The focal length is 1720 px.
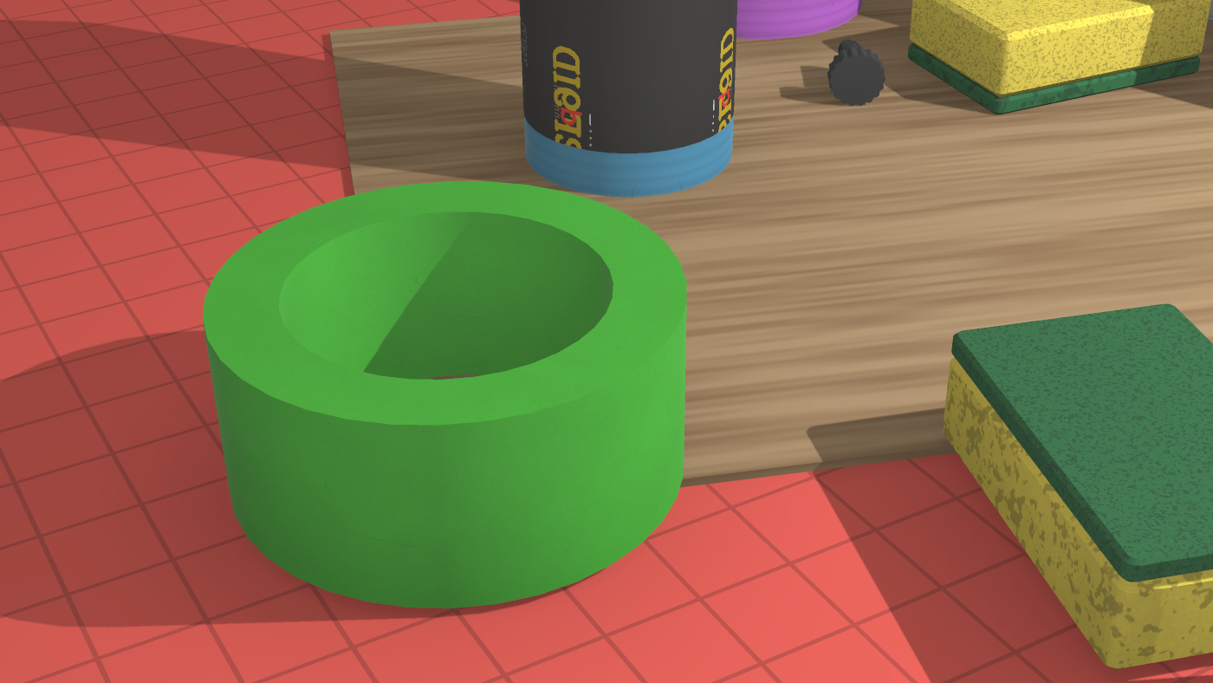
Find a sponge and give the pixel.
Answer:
[1054, 46]

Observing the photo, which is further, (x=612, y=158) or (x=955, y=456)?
(x=612, y=158)

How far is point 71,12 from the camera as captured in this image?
26.81 inches

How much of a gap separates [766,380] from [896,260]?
7.7cm

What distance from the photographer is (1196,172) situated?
546mm

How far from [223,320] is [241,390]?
0.025m

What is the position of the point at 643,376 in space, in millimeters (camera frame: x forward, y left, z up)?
(366, -8, -7)

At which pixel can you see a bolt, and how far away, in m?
(855, 74), 0.586 m

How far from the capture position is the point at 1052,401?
0.383 m

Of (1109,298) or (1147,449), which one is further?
(1109,298)

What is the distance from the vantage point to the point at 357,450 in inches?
13.81

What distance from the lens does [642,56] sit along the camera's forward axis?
511mm

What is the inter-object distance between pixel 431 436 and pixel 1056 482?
13.2cm

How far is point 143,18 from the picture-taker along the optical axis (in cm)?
67.5

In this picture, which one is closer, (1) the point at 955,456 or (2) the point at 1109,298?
(1) the point at 955,456

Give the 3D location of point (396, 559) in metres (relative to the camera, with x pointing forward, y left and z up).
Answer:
(0.364, 0.045, -0.046)

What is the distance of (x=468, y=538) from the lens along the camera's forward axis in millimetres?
361

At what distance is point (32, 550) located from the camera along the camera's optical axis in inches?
15.45

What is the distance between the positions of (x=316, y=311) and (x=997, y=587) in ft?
0.564
